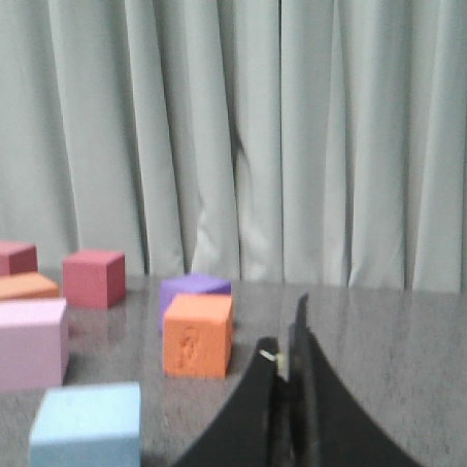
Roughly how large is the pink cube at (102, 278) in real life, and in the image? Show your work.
Physical size ≈ 7.7 cm
Opposite edges: (63, 278), (125, 278)
Size in pixels = 125 - 63 = 62 px
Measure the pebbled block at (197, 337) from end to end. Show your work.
Physical size ≈ 8.0 cm
Opposite edges: (196, 375), (199, 295)
Size in pixels = √((199 - 196)² + (375 - 295)²) = 80 px
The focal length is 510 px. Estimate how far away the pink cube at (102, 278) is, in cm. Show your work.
Depth = focal length · physical size / size in pixels = 510 · 7.7 / 62 = 63.3 cm
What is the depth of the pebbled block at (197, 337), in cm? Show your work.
Depth = focal length · physical size / size in pixels = 510 · 8.0 / 80 = 51.0 cm
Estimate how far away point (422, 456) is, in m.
0.38
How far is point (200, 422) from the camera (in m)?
0.41
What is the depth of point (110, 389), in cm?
34.1
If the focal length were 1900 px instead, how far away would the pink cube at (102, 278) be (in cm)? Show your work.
Depth = focal length · physical size / size in pixels = 1900 · 7.7 / 62 = 236.0 cm
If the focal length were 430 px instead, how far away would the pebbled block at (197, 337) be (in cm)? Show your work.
Depth = focal length · physical size / size in pixels = 430 · 8.0 / 80 = 43.0 cm
